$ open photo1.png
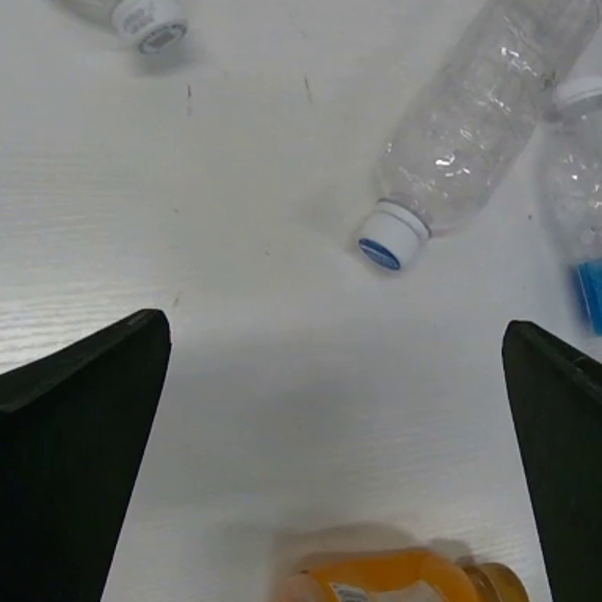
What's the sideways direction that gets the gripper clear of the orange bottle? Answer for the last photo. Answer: left
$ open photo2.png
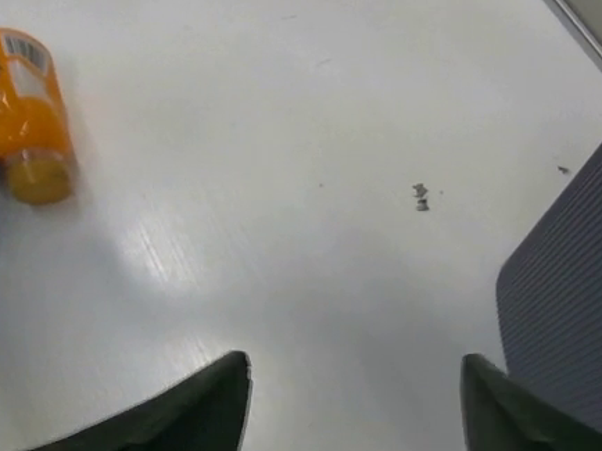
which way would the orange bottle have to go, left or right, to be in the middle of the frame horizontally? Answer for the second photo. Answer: right
